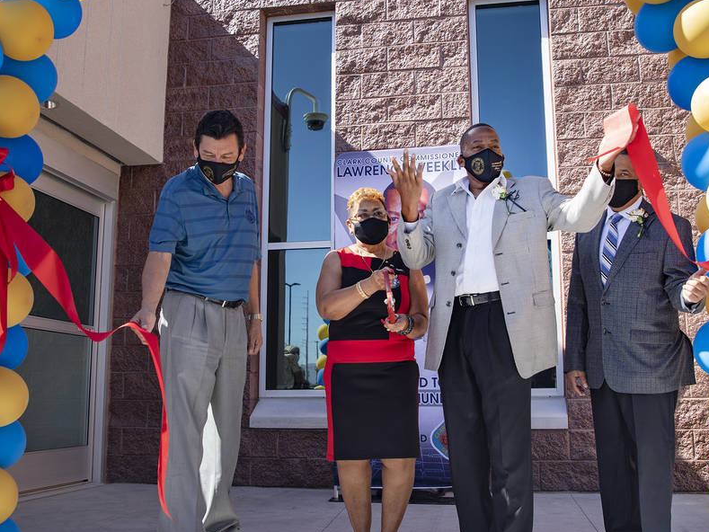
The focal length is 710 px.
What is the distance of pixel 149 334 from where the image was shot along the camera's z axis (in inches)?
119

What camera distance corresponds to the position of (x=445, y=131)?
565 cm

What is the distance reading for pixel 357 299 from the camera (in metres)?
3.11

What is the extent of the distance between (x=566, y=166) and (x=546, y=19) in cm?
135

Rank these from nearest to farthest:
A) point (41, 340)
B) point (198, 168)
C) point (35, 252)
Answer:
point (35, 252)
point (198, 168)
point (41, 340)

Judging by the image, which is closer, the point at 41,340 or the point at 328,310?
the point at 328,310

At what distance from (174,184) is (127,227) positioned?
2.88m

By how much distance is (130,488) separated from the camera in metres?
5.52

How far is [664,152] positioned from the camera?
5380mm

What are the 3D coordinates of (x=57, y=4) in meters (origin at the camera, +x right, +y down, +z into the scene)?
(-1.28, -1.12, 3.08)

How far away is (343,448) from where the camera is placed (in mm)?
3150

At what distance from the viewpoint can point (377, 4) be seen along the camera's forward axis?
5.95 meters

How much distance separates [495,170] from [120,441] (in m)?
4.15

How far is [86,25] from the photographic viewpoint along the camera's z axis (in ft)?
16.5

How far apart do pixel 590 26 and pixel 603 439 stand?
370cm

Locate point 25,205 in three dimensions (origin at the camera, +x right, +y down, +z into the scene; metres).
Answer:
(-1.41, -0.26, 3.07)

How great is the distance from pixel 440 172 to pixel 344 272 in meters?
2.46

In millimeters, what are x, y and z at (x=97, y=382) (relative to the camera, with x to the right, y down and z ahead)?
(-2093, 948, 5837)

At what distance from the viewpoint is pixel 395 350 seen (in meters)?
3.22

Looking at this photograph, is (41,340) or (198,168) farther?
(41,340)

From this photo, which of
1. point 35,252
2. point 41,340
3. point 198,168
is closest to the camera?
point 35,252

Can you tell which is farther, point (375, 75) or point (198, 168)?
point (375, 75)

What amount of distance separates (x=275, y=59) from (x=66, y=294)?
3.87 m
